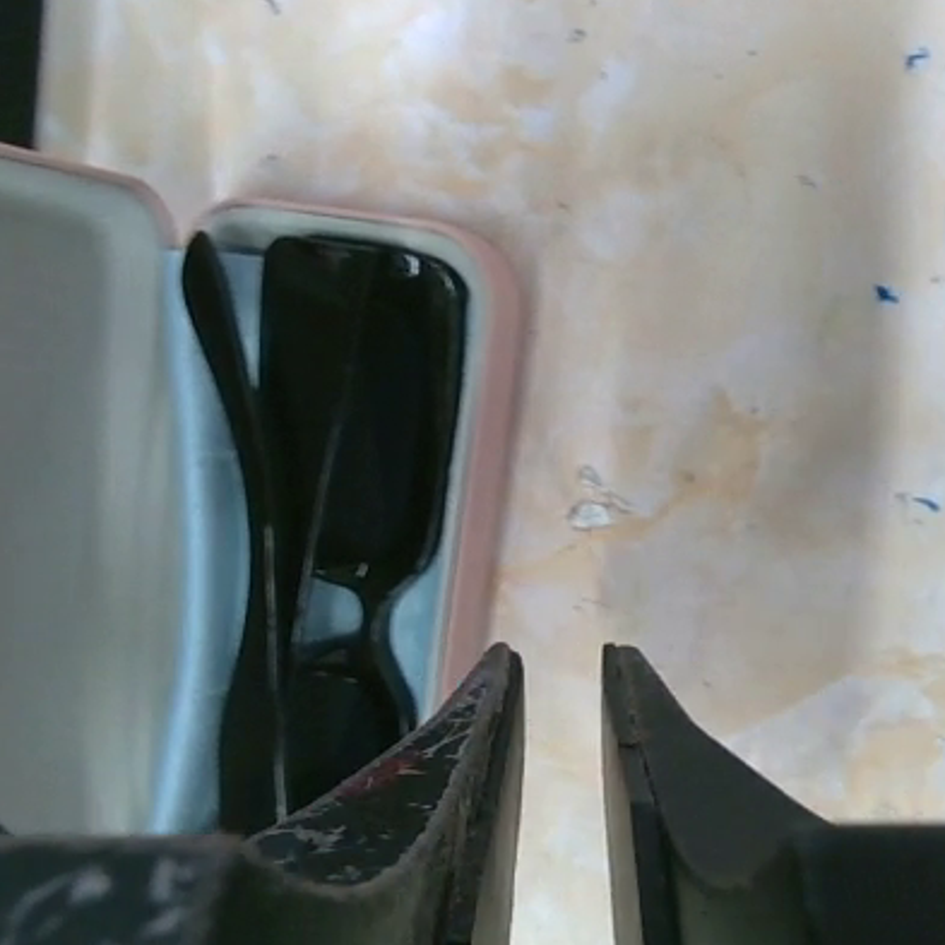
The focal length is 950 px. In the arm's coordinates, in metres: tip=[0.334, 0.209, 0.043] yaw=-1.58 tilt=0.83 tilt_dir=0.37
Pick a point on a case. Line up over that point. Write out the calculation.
Case: at (39, 539)
Going straight down, the gripper lands at: (628, 625)
Gap right in the picture ~ -0.085 m
Gap up in the picture ~ 0.018 m
Picture right, in the arm's axes = (cos(yaw), sin(yaw)) = (cos(-1.58), sin(-1.58)) = (-0.009, -1.000)
Picture up, in the arm's axes = (-sin(yaw), cos(yaw)) = (1.000, -0.009)
Move = gap right * picture right + gap up * picture up = -0.085 * (-0.009, -1.000) + 0.018 * (1.000, -0.009) = (0.019, 0.085) m
Target = tip + move = (0.334, 0.209) + (0.019, 0.085) = (0.353, 0.294) m
Length of the move = sqrt(0.019**2 + 0.085**2) = 0.087 m
Lined up to begin with (within 0.02 m)? 0.087 >= 0.02, so no
